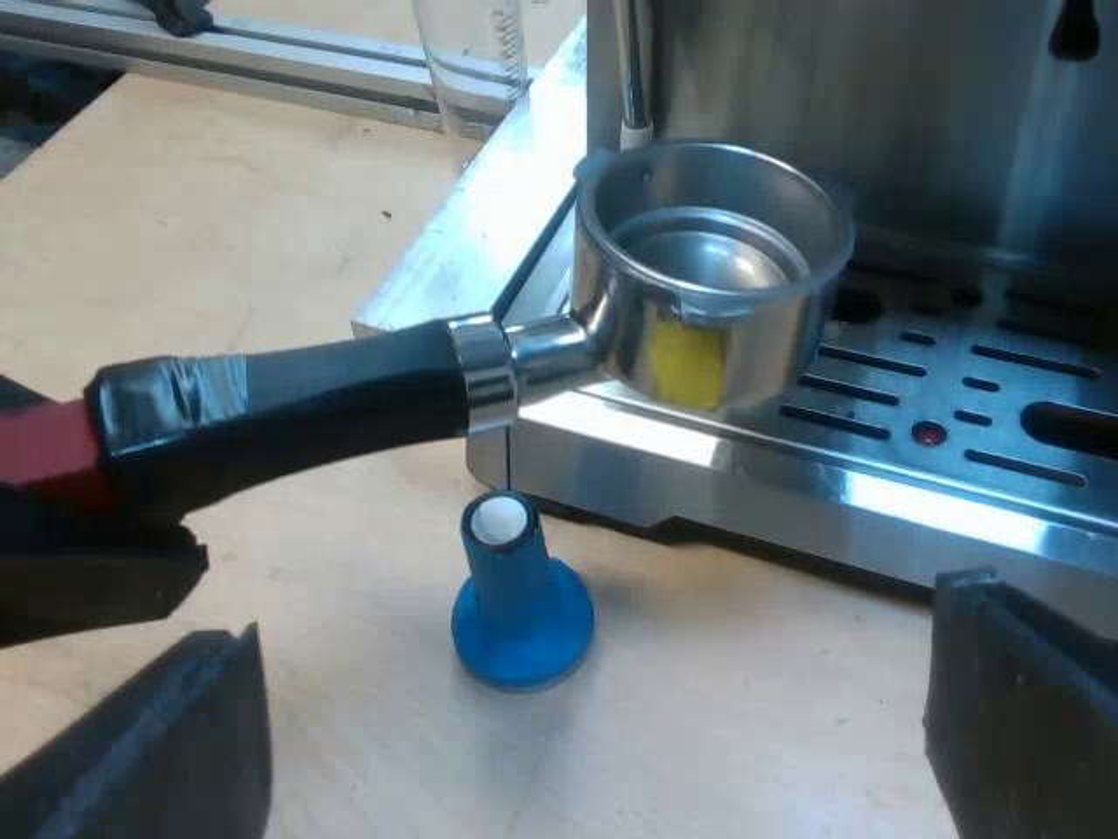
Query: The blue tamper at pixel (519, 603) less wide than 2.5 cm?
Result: No
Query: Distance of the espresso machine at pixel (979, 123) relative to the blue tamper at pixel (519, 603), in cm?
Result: About 22.7 cm
